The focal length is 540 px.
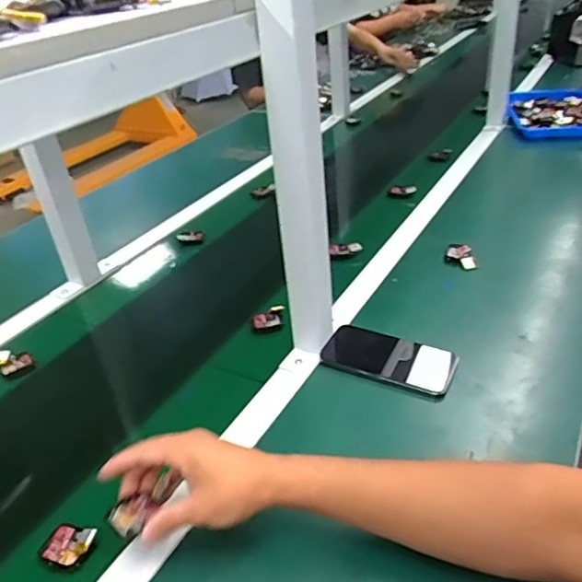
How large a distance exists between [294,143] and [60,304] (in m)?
0.50

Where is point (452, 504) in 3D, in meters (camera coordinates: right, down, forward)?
(0.125, 0.164, 0.419)

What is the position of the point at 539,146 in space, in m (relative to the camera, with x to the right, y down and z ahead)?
(0.524, -0.304, 1.147)

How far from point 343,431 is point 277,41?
0.42 metres

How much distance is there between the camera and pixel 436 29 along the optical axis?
1.99 metres

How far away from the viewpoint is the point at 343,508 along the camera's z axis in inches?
17.20

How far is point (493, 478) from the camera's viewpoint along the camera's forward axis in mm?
418

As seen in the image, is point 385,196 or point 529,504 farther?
point 385,196

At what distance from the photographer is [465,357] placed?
0.64 meters

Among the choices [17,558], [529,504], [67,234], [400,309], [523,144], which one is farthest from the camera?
[523,144]

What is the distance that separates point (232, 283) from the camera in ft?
3.59

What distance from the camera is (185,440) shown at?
46.1 centimetres

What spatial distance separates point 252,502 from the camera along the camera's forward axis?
0.44 meters

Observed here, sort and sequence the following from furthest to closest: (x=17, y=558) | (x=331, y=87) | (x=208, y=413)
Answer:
(x=331, y=87) → (x=208, y=413) → (x=17, y=558)

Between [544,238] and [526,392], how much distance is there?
550 mm

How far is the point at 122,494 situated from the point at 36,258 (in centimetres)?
79.6

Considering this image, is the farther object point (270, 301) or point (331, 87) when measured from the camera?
point (331, 87)

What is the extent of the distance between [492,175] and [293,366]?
684mm

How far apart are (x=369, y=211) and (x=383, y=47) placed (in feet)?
2.91

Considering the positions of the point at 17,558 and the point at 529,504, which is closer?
the point at 529,504

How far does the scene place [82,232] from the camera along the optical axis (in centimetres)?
84.1

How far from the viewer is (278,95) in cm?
52.7

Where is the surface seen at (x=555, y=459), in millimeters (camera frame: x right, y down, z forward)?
(266, 169, 546)
